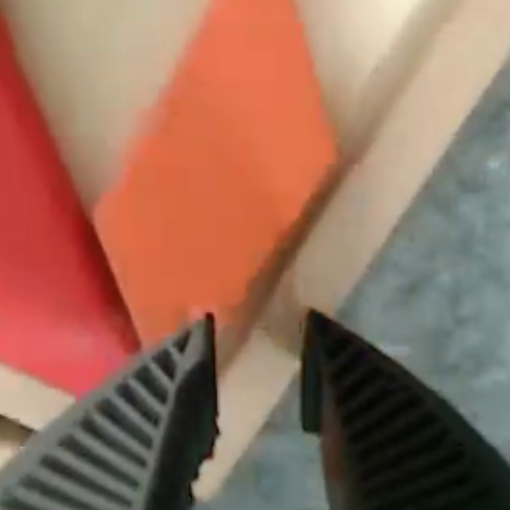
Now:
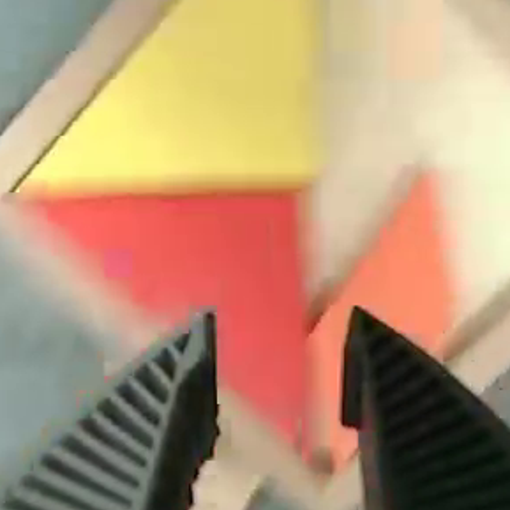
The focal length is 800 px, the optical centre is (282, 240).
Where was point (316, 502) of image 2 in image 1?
hidden
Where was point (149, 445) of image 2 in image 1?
on the gripper
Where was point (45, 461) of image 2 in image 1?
on the gripper
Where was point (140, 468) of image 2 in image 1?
on the gripper
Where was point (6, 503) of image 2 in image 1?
on the gripper
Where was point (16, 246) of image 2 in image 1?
out of view
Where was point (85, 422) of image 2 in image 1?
on the gripper
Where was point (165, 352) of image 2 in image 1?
on the gripper
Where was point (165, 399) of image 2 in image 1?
on the gripper
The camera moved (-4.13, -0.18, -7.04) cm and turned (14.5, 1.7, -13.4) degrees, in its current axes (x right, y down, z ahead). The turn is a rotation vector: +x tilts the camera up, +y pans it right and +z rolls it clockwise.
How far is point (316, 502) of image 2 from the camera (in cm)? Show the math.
Same point in image 1: hidden, so can't triangulate
Depth by eye ≈ 18.7 cm
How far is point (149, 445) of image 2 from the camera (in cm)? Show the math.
Same point in image 1: it moves with the camera, so can't triangulate
Depth by eye ≈ 9.7 cm
